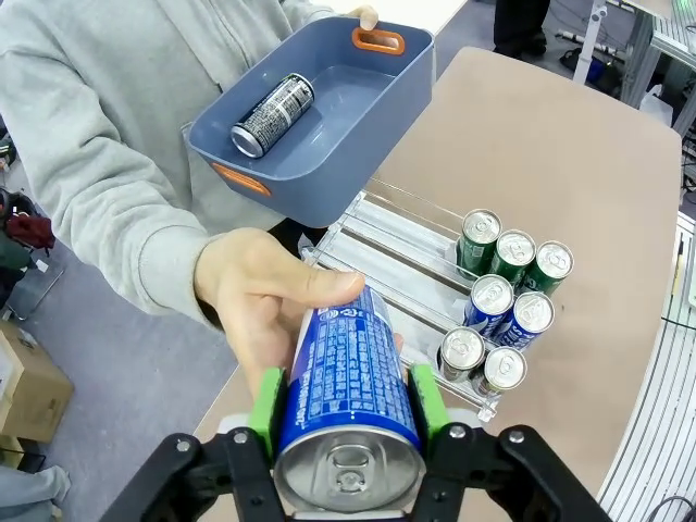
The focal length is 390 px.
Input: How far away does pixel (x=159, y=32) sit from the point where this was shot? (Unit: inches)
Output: It's 15.2 in away.
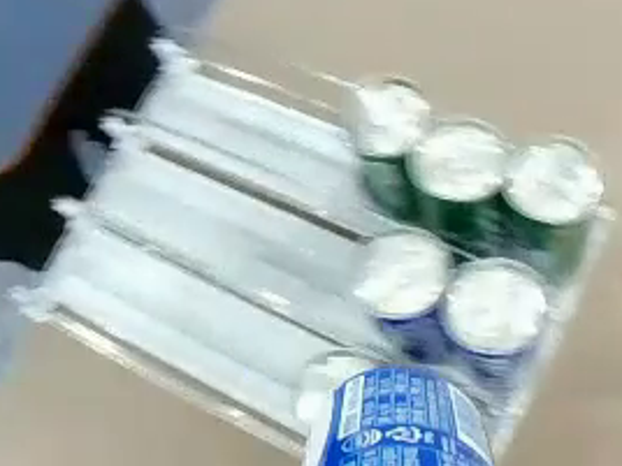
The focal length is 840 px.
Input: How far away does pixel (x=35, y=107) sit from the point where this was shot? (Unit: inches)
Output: It's 16.5 in away.
